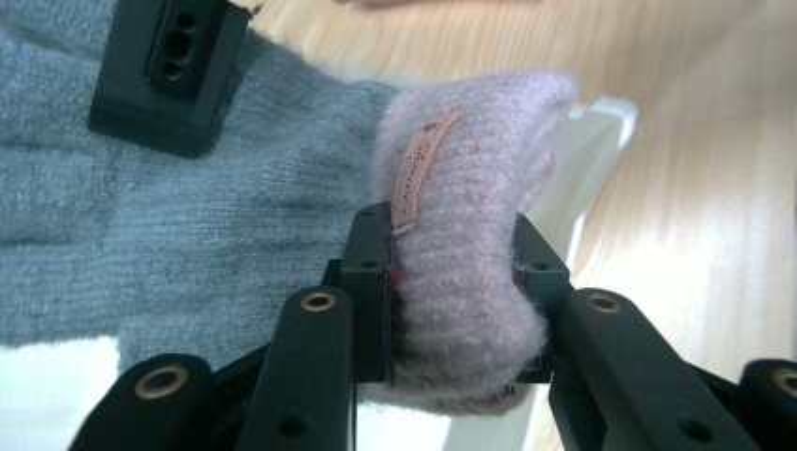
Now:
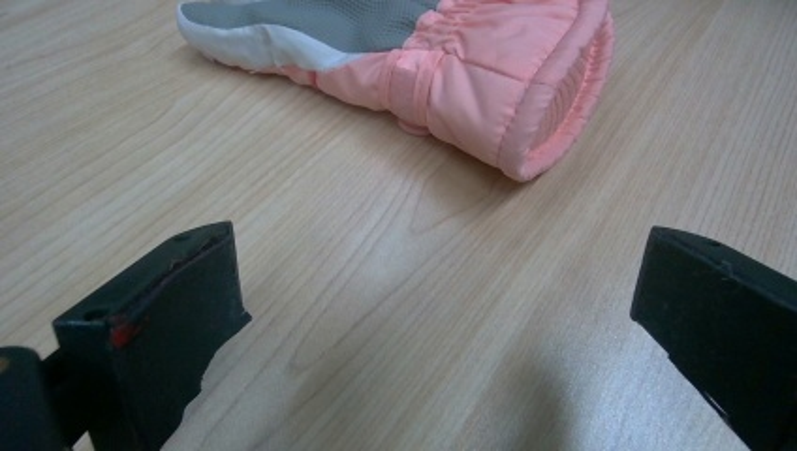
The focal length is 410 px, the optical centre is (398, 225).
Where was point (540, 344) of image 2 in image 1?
[693, 110]
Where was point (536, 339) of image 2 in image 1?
[691, 109]
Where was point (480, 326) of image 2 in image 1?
[667, 112]
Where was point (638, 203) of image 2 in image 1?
[710, 42]
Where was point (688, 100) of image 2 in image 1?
out of view
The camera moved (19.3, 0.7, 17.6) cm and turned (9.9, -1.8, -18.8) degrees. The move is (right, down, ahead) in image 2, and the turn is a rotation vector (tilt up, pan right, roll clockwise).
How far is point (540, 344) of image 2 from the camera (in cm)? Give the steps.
In image 1: (693, 110)
Lens distortion: small
With the camera's turn undone = (693, 110) rotated by (-9.9, 1.8, 18.8) degrees = (719, 284)
Disparity in x = 719 - 540 = 179 px
Pixels from centre = 719 - 398 = 321 px
Depth = (focal length * move right - pixels from centre * move ahead) / disparity = (410 * 19.3 - 321 * 17.6) / 179 = (7913 - 5649.6) / 179 = 2263.4 / 179 = 12.6 cm
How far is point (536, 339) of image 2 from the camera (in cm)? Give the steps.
In image 1: (691, 109)
Lens distortion: small
With the camera's turn undone = (691, 109) rotated by (-9.9, 1.8, 18.8) degrees = (717, 282)
Disparity in x = 717 - 536 = 181 px
Pixels from centre = 717 - 398 = 319 px
Depth = (focal length * move right - pixels from centre * move ahead) / disparity = (410 * 19.3 - 319 * 17.6) / 181 = (7913 - 5614.4) / 181 = 2298.6 / 181 = 12.7 cm
